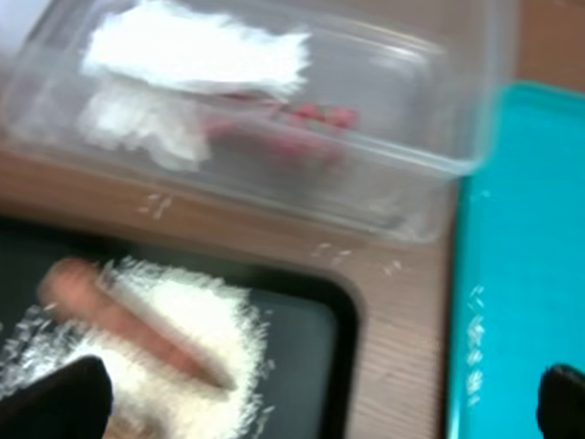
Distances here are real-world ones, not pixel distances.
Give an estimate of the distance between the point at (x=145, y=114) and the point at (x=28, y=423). Best guess: 25.6 cm.
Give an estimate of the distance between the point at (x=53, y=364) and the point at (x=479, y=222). Best guess: 28.9 cm.
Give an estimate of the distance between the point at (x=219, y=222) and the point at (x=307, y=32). Best guess: 18.4 cm.
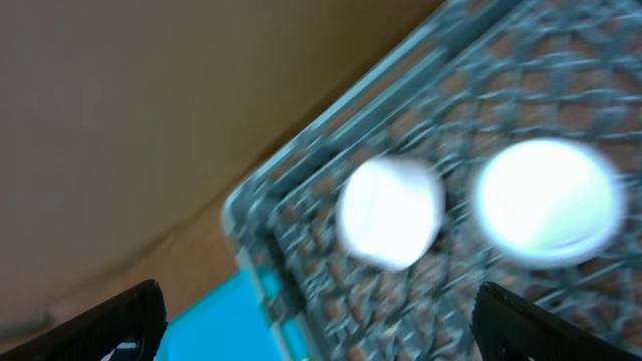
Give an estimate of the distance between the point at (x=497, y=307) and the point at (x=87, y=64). Best guess: 32.7 cm.
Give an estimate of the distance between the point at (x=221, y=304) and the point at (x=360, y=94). Best guess: 39.2 cm.
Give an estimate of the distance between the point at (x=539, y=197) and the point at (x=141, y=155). Best guess: 41.8 cm.
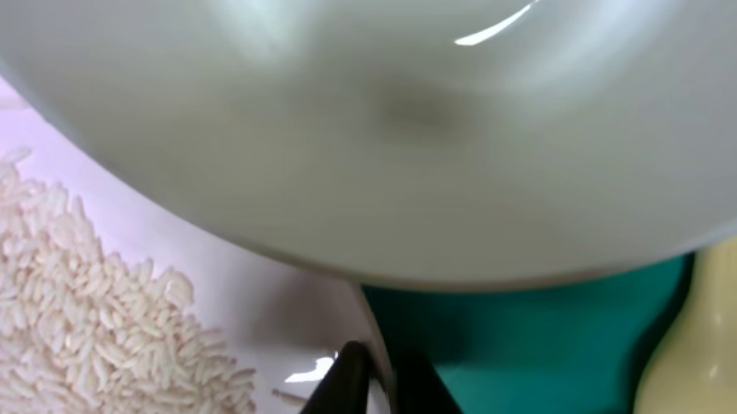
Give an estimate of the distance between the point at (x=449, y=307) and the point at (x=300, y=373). Best guess: 4.0 cm.
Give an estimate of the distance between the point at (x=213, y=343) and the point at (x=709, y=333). Best guess: 11.1 cm.
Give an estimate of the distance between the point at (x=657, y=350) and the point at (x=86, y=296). Best guess: 13.3 cm.
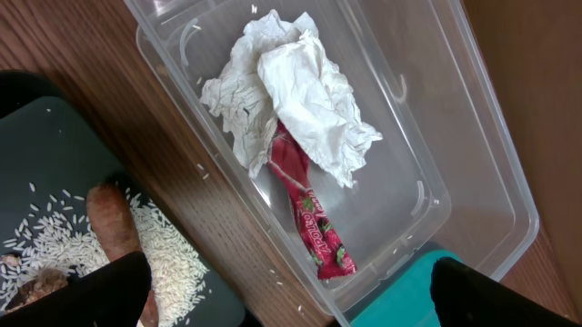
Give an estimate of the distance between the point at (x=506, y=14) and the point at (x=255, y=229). Best guess: 34.8 cm.
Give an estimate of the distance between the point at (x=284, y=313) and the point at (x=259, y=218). Best guess: 10.2 cm.
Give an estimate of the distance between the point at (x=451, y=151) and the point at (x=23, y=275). Best guess: 37.0 cm.
